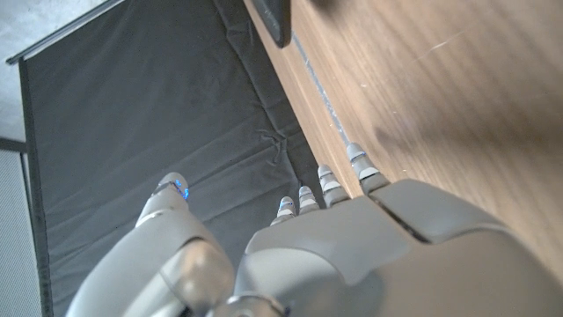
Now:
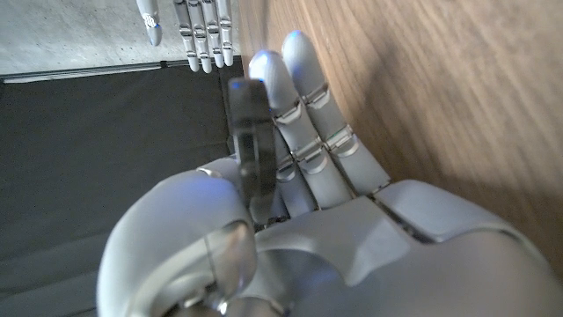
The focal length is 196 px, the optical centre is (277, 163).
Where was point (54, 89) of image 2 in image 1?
[61, 49]
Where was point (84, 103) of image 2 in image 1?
[89, 51]
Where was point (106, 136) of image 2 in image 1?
[117, 72]
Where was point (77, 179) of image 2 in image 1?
[109, 114]
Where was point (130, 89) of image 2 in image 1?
[121, 22]
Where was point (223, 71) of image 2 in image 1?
out of view
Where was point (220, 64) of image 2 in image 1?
out of view
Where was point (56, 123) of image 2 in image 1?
[75, 76]
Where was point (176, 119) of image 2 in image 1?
[171, 33]
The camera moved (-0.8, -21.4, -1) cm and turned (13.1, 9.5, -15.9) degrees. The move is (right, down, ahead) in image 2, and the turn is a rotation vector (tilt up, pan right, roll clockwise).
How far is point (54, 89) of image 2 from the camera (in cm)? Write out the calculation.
Same point in image 1: (61, 49)
Lens distortion: small, but non-square pixels can throw off triangulation
Estimated depth ≈ 72.1 cm
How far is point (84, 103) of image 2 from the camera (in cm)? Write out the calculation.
Same point in image 1: (89, 51)
Lens distortion: small, but non-square pixels can throw off triangulation
Estimated depth ≈ 71.3 cm
